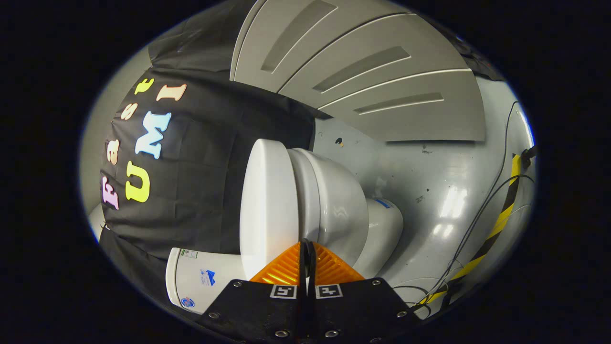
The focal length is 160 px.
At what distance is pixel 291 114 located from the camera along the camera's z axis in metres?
1.007

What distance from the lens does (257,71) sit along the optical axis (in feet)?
0.682

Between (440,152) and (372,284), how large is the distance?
465mm

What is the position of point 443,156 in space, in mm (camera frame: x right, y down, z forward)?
(382, -72, 325)

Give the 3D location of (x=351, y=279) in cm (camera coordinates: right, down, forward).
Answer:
(2.6, 7.4, 7.8)

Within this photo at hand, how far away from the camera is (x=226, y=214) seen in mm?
880

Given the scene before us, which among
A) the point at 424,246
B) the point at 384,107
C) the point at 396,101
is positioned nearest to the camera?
the point at 396,101

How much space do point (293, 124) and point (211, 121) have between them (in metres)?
0.563

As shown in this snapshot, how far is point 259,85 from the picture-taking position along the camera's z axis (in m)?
0.265

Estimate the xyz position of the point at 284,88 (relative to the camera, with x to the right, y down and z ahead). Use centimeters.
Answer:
(-5.3, -21.3, 26.9)

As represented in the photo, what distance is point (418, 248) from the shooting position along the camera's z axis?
336mm

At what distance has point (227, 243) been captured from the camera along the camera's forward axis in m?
0.881

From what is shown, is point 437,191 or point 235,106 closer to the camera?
point 437,191

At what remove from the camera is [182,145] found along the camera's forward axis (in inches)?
28.40

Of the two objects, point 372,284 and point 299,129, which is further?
point 299,129

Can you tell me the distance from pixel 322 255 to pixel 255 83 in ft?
1.165

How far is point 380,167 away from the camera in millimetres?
511

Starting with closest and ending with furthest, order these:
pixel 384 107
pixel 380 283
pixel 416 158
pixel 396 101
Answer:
pixel 380 283, pixel 396 101, pixel 384 107, pixel 416 158

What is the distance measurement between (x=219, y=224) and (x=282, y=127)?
0.853 m

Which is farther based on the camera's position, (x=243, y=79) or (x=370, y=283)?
(x=243, y=79)

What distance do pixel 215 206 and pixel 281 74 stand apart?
0.934 meters

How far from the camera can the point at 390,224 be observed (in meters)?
0.346

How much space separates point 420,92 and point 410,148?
306mm
